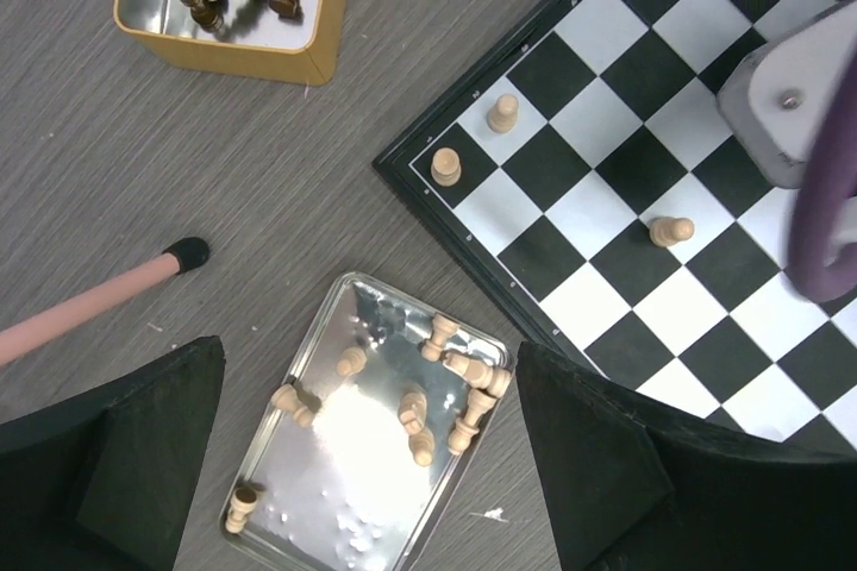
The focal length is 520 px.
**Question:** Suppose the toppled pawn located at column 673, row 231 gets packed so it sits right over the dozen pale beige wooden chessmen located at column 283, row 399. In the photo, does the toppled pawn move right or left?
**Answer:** left

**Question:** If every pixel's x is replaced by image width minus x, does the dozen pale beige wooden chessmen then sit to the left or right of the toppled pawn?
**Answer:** right

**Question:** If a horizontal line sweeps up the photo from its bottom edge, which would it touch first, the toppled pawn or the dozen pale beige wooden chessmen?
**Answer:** the dozen pale beige wooden chessmen

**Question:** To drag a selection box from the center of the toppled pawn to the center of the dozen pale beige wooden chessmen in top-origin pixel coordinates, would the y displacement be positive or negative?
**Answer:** positive

